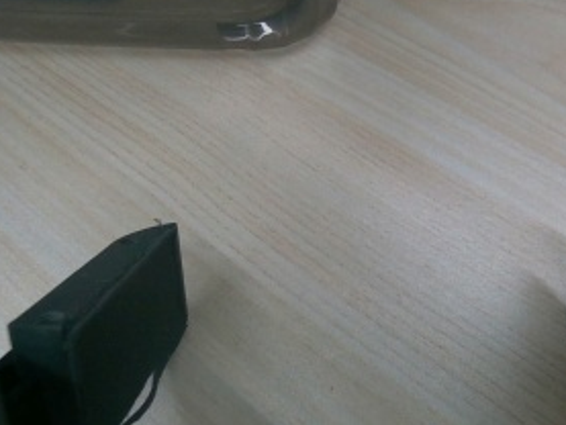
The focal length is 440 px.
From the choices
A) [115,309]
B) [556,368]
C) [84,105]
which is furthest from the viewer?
[84,105]

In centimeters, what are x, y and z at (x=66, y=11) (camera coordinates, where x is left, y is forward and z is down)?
(7.2, 15.8, -6.7)

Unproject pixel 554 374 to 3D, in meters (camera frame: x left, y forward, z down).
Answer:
(-0.058, 0.088, 0.035)

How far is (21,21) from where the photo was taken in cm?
15.7

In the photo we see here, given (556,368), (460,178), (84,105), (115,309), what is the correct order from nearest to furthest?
1. (115,309)
2. (556,368)
3. (460,178)
4. (84,105)

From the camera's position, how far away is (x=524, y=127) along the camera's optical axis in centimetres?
11.9

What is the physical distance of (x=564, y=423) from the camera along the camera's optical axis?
3.30 inches

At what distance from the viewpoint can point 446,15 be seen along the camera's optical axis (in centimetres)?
14.3

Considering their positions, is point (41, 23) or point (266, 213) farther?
point (41, 23)

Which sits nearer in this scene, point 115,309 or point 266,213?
point 115,309

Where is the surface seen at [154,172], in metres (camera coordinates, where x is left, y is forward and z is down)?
(0.034, 0.124, -0.011)

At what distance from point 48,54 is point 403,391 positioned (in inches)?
5.71

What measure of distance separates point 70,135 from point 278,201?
0.209ft

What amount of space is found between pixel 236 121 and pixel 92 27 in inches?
2.51

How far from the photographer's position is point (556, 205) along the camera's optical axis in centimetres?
10.7

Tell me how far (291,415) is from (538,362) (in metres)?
0.054

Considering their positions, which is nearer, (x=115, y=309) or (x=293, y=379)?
(x=115, y=309)

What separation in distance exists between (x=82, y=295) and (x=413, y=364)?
0.066 meters

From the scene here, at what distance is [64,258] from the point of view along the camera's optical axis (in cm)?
11.5

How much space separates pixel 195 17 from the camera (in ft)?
0.495

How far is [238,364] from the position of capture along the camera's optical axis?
0.320ft

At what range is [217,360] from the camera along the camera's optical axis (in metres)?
0.098
